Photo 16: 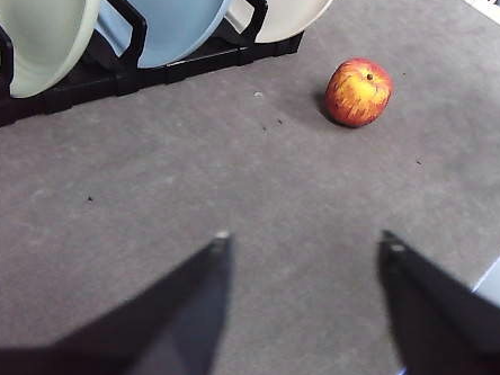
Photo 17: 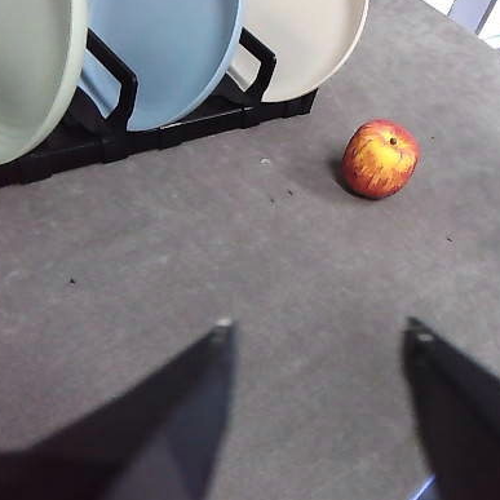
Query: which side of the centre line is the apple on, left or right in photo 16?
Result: right
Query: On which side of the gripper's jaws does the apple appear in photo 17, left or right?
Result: right
